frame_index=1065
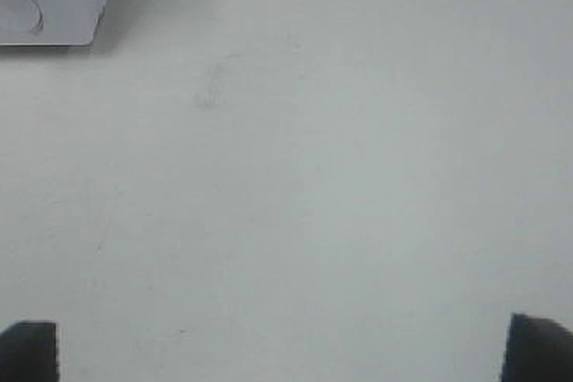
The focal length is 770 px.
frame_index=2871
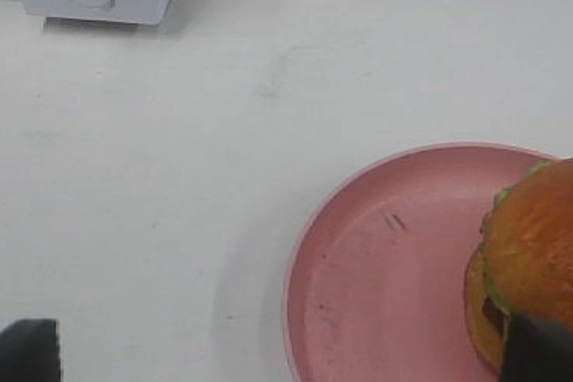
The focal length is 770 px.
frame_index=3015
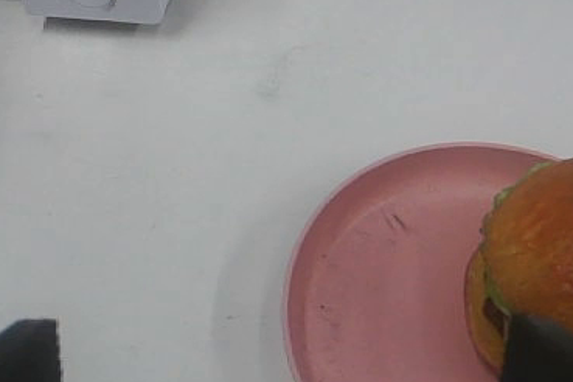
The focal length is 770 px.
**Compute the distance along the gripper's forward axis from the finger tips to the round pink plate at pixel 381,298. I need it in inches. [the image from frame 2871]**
Around 9.8 inches

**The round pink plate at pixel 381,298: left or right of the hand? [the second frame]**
Right

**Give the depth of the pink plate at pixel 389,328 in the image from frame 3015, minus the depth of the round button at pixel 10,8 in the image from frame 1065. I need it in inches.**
-4.3 inches

